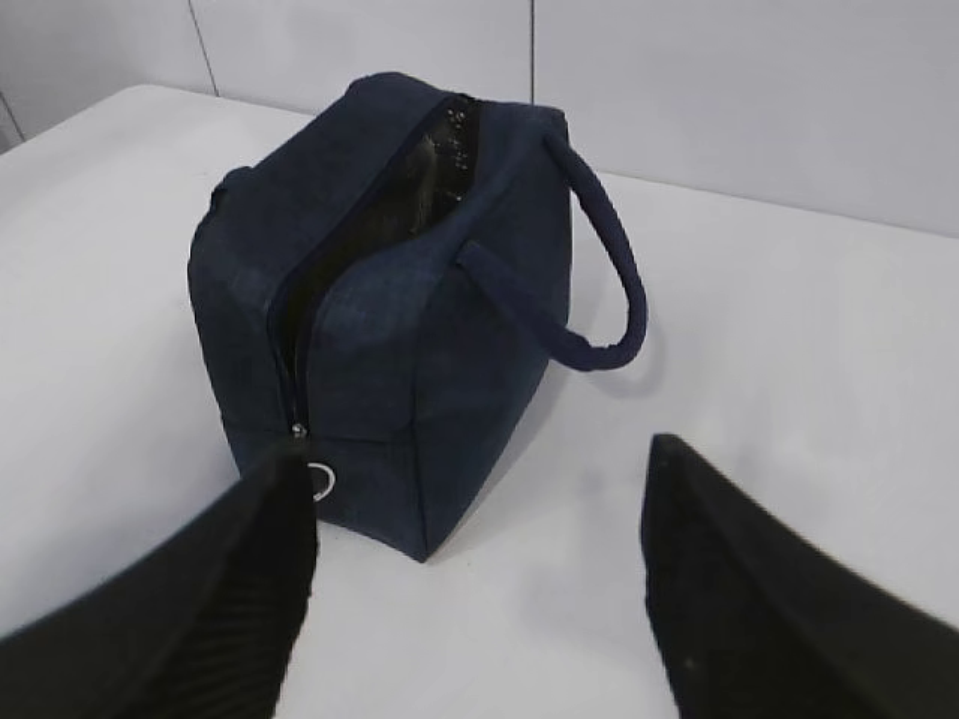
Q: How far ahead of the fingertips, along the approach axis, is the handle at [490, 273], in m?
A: approx. 0.195 metres
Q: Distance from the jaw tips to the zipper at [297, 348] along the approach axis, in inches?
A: approx. 7.6 inches
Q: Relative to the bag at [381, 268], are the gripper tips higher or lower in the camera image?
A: lower
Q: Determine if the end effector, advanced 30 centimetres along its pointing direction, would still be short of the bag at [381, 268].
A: no
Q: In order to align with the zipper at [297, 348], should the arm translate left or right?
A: left
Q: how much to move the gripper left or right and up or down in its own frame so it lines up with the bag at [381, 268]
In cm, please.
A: left 3.6 centimetres, then down 3.1 centimetres
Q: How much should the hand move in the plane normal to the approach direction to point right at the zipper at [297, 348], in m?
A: left 0.074 metres, then down 0.066 metres
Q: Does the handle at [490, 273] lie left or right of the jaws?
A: right
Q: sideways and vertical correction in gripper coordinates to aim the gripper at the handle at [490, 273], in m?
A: right 0.010 metres, then down 0.033 metres
